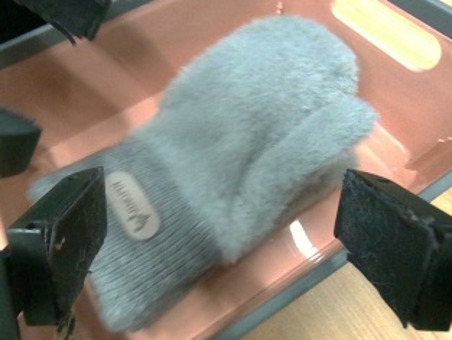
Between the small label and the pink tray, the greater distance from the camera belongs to the pink tray.
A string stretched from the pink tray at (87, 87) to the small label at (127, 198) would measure 11.8 centimetres.
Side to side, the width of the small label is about 1.6 centimetres.
